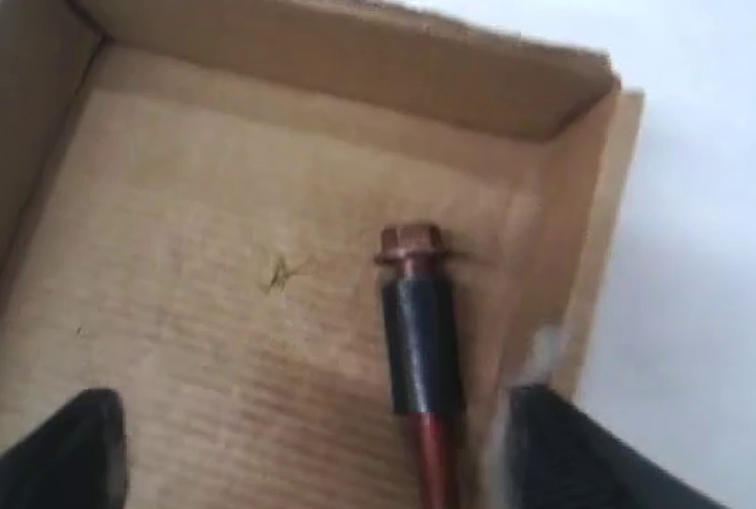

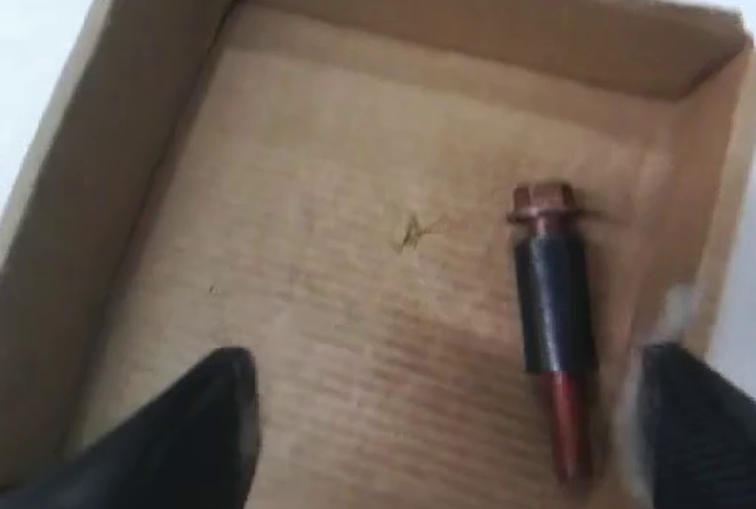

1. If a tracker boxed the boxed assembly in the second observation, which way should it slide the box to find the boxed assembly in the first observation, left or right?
Left
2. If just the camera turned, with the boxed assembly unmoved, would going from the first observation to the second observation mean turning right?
No
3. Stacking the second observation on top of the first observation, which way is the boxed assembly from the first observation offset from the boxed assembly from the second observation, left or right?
Left
